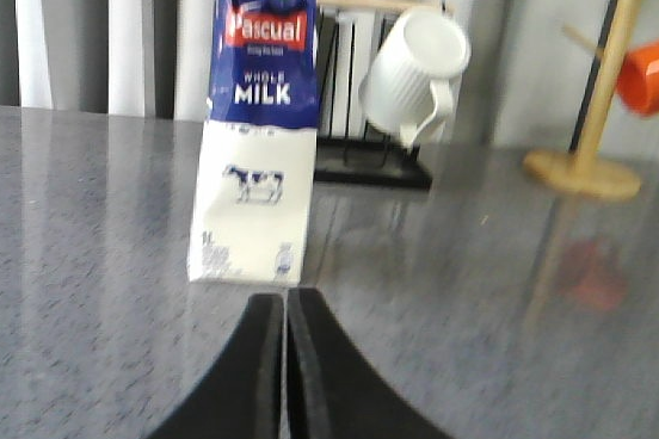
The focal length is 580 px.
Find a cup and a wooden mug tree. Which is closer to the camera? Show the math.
Cup: pixel (405, 94), depth ≈ 55.1 cm
Wooden mug tree: pixel (577, 172), depth ≈ 69.5 cm
Comparison: 55.1 < 69.5
Answer: cup
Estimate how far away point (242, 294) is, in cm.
38.0
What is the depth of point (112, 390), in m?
0.29
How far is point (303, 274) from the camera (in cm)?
41.4
